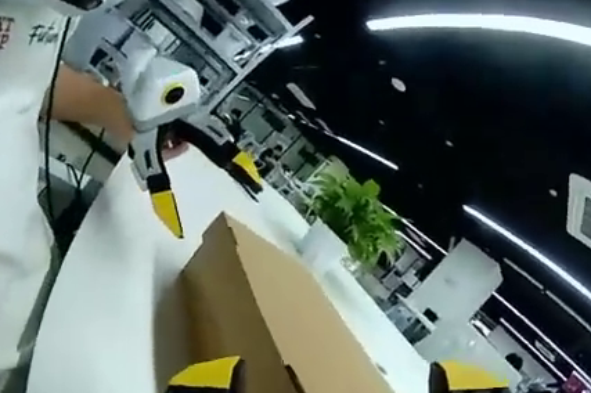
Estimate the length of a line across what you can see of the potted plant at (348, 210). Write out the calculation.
Physical size ≈ 26.4 cm
Edge pixels: (346, 175), (351, 258)
Size in the image = sqrt((351 - 346)^2 + (258 - 175)^2) = 83 px
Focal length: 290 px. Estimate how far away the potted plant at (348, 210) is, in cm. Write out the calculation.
Depth = focal length * physical size / size in the image = 290 * 26.4 / 83 = 92.2 cm
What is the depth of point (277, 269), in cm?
30.6
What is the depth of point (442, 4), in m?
1.684
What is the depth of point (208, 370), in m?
0.092
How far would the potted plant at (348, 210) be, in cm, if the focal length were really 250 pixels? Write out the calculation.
Depth = focal length * physical size / size in the image = 250 * 26.4 / 83 = 79.5 cm
